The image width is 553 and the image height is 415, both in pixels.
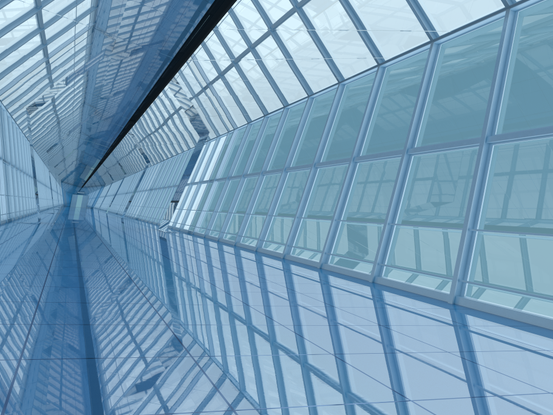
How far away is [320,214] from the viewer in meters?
34.8

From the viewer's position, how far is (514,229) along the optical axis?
47.1 metres

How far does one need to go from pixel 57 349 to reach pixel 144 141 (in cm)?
2103

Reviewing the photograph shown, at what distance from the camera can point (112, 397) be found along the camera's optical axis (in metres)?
2.91

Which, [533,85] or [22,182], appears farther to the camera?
[533,85]

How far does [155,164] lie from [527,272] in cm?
3280

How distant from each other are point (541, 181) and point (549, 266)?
720cm

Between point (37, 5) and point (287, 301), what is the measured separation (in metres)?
6.36

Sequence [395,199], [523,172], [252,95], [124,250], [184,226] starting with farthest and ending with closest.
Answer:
[523,172] → [184,226] → [252,95] → [124,250] → [395,199]

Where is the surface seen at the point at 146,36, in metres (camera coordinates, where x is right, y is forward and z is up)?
(-2.25, 8.42, 2.83)

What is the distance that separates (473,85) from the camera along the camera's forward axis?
46553 millimetres

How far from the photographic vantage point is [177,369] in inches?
136

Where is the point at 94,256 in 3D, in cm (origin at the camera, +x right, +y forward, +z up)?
(-320, 975, -80)

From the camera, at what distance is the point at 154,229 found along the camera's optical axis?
2466 centimetres

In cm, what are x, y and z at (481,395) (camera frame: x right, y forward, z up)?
(120, 343, -104)

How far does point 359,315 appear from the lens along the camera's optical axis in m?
5.83

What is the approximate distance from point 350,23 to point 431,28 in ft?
5.83

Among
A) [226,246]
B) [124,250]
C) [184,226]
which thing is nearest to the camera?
[124,250]

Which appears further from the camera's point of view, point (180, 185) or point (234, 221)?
point (234, 221)

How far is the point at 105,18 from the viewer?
805cm

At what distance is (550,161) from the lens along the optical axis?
4874 centimetres

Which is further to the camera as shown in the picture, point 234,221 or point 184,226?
point 234,221

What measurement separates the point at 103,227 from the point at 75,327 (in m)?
18.9
